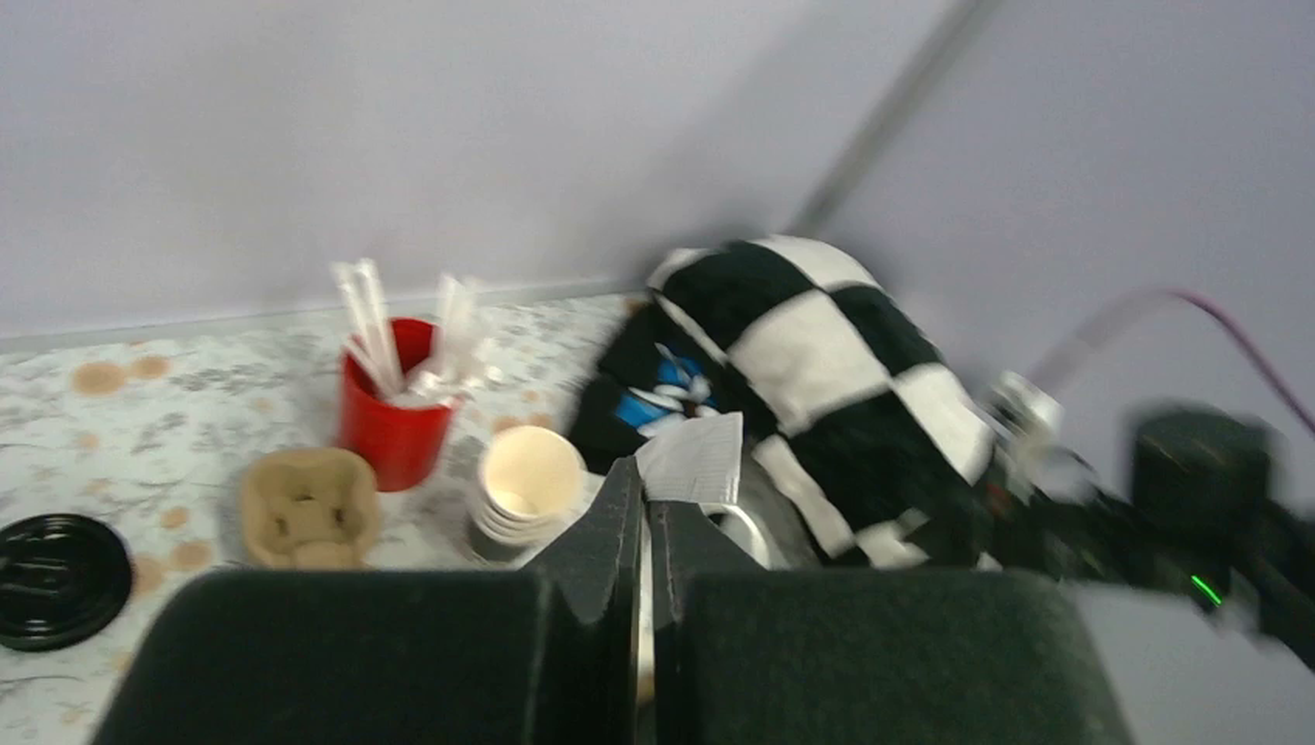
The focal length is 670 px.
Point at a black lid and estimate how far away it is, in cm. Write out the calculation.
Pixel: (65, 567)
Opposite edges: (66, 514), (66, 646)
Size in the image = 646 - 514 = 132 px
Physical size ≈ 9.5 cm
Depth = focal length × physical size / size in the image = 670 × 9.5 / 132 = 48.2 cm
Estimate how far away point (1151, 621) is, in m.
0.787
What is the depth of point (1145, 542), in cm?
39.6
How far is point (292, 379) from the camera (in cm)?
69.9
